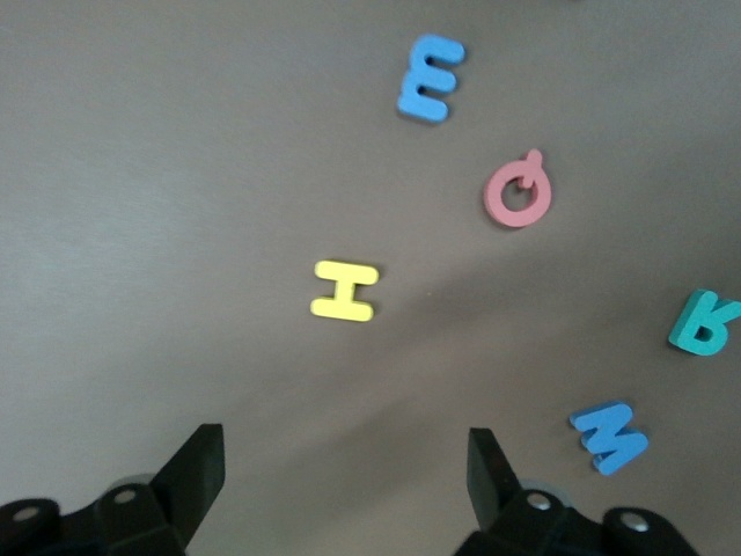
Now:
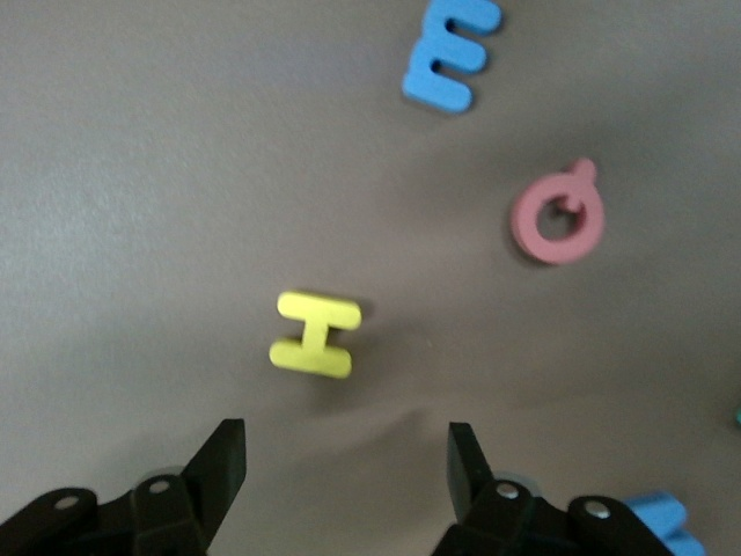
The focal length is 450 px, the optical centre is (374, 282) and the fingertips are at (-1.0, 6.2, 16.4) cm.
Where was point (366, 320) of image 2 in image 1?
[382, 277]
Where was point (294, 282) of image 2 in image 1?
[327, 253]
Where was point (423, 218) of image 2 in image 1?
[418, 200]
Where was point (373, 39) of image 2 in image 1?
[373, 73]
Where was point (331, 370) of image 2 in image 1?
[357, 316]
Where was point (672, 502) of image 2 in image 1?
[622, 406]
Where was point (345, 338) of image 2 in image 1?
[366, 293]
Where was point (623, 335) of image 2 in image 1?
[576, 280]
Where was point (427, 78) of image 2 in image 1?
[415, 98]
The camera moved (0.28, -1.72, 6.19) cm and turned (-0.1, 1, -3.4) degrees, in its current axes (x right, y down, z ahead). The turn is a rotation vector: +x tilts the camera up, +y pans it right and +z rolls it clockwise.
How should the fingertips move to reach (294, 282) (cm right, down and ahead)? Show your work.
Match in image 1: (327, 253)
Lens distortion: small
With the camera's turn undone = (327, 253) rotated by (0.1, -1, 3.4) degrees = (321, 249)
Shift in y = 249 - 282 = -33 px
Pixels from centre = 249 - 282 = -33 px
Depth = (focal length · move down - pixels from centre · move ahead) / shift = (450 · (-1.72) - (-33) · 6.19) / (-33) = (-774 - (-204.27)) / (-33) = -569.73 / (-33) = 17.3 cm
Right of the camera = (x - centre x) · depth / focal length = (294 - 374) · 17.3 / 450 = -3.1 cm
Down from the camera = (y - centre y) · depth / focal length = (282 - 282) · 17.3 / 450 = 0.0 cm
Offset = (right, down, depth) - fingertips = (-3.1, 0.0, 17.3) - (-1.0, 6.2, 16.4) = (-2.1, -6.2, 0.9) cm
Is that point where the fingertips would close? no
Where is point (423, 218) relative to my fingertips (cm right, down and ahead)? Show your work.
Match in image 1: (418, 200)
Lens distortion: small
With the camera's turn undone = (418, 200) rotated by (0.1, -1, 3.4) degrees = (415, 202)
Shift in y = 202 - 218 = -16 px
Pixels from centre = 202 - 282 = -80 px
Depth = (focal length · move down - pixels from centre · move ahead) / shift = (450 · (-1.72) - (-80) · 6.19) / (-16) = (-774 - (-495.2)) / (-16) = -278.8 / (-16) = 17.4 cm
Right of the camera = (x - centre x) · depth / focal length = (423 - 374) · 17.4 / 450 = 1.9 cm
Down from the camera = (y - centre y) · depth / focal length = (218 - 282) · 17.4 / 450 = -2.5 cm
Offset = (right, down, depth) - fingertips = (1.9, -2.5, 17.4) - (-1.0, 6.2, 16.4) = (2.9, -8.7, 1.0) cm
Is that point where the fingertips would close? no
